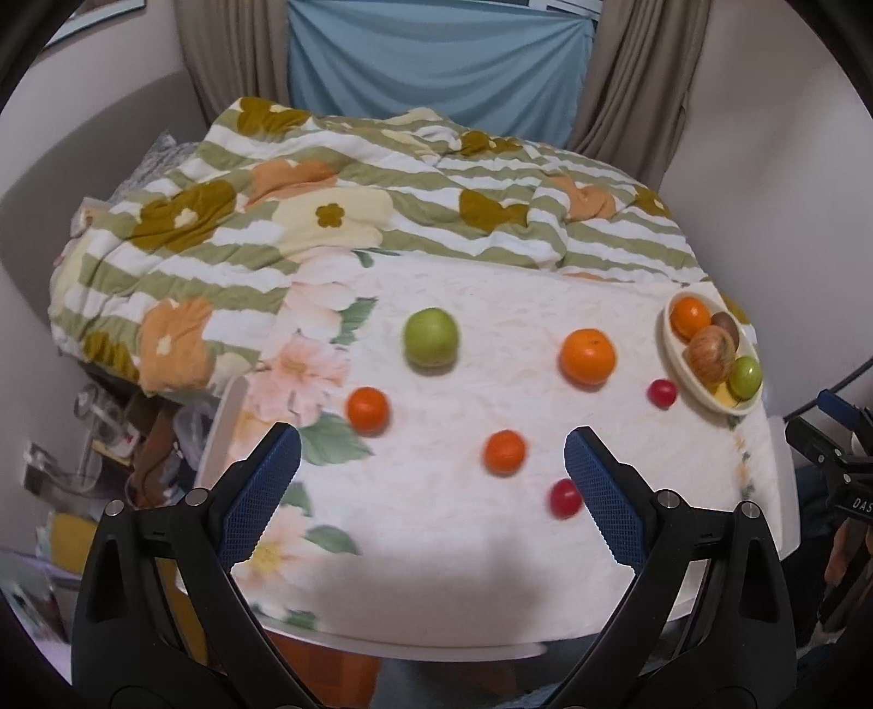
Do you know how wide the green fruit at pixel (431, 338) is, in inches? Just the number.
1.9
ok so the striped flowered quilt at pixel (171, 291) and the plate at pixel (674, 346), which one is further away from the camera in this shot
striped flowered quilt
Say which is more distant from the camera: the red tomato at pixel (565, 500) or the green fruit at pixel (431, 338).
green fruit
